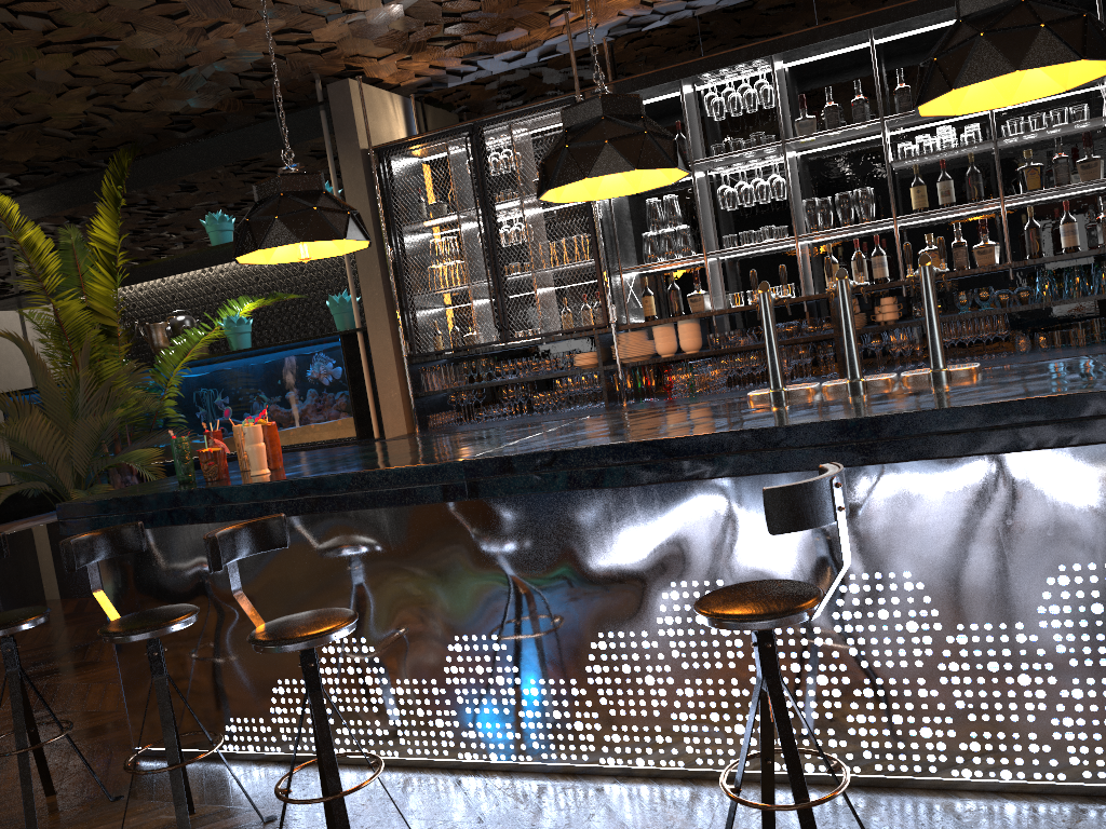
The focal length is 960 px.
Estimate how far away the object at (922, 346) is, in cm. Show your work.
Edge pixels: (920, 325), (924, 363)
Actual size ~ 22.3 cm
Apparent size = sqrt((924 - 920)**2 + (363 - 325)**2) = 38 px
Depth = focal length * actual size / apparent size = 960 * 22.3 / 38 = 563.4 cm
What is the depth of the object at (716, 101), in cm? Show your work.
Edge pixels: (709, 90), (723, 119)
Actual size ~ 20.6 cm
Apparent size = sqrt((723 - 709)**2 + (119 - 90)**2) = 32 px
Depth = focal length * actual size / apparent size = 960 * 20.6 / 32 = 618.0 cm
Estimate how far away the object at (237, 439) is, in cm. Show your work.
Edge pixels: (228, 408), (248, 472)
Actual size ~ 29.9 cm
Apparent size = sqrt((248 - 228)**2 + (472 - 408)**2) = 67 px
Depth = focal length * actual size / apparent size = 960 * 29.9 / 67 = 428.4 cm
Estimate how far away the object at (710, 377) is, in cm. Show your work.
Edge pixels: (711, 360), (711, 393)
Actual size ~ 20.9 cm
Apparent size = 393 - 360 = 33 px
Depth = focal length * actual size / apparent size = 960 * 20.9 / 33 = 608.0 cm
